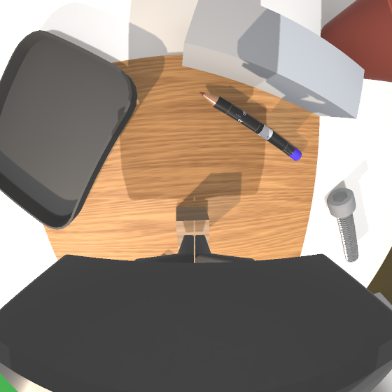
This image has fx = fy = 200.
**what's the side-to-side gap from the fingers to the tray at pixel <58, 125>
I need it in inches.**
4.4 in to the left

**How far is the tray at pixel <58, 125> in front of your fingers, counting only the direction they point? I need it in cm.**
2.7 cm

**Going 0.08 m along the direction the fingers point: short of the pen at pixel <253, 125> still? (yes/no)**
no

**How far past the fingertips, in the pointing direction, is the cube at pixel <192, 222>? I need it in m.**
0.029 m

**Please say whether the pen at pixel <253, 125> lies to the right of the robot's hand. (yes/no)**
yes

